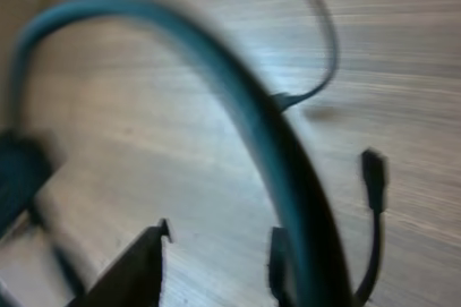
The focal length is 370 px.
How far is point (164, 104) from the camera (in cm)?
59.6
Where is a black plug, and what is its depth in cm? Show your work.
Location: (372, 160)
Edges: (372, 149), (377, 213)
Size in pixels = sqrt((377 - 372)^2 + (213 - 149)^2) = 64 px
Real size: about 6.5 cm
Distance from the camera = focal length * real size / size in pixels = 370 * 6.5 / 64 = 37.6 cm
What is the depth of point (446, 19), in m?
0.36
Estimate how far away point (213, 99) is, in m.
0.53
